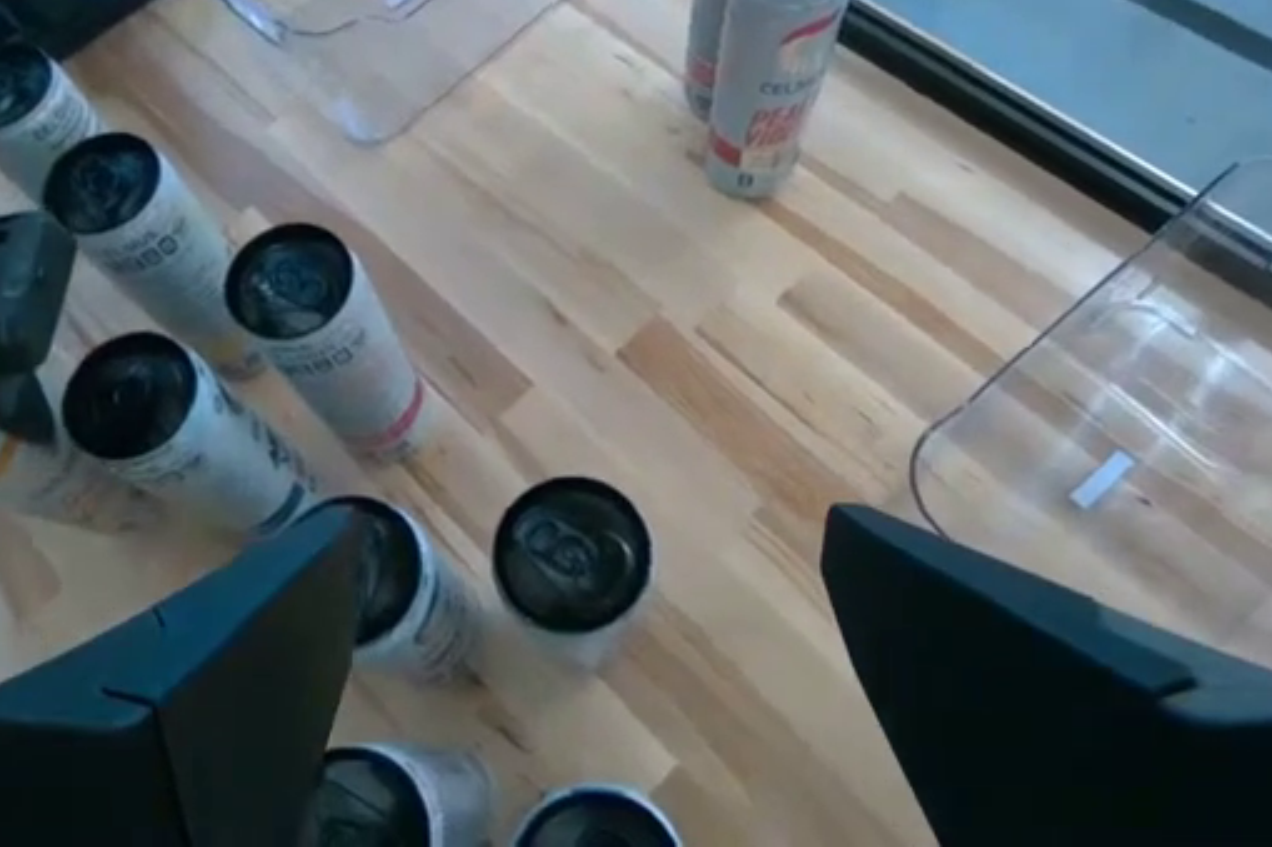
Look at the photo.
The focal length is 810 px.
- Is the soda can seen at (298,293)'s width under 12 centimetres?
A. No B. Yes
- B. Yes
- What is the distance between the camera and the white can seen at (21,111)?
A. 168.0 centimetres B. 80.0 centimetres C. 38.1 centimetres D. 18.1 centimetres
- C. 38.1 centimetres
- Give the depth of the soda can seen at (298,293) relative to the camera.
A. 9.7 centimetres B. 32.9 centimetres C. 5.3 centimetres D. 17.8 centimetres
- B. 32.9 centimetres
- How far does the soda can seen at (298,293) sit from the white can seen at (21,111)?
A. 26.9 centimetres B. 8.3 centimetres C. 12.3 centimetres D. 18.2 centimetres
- D. 18.2 centimetres
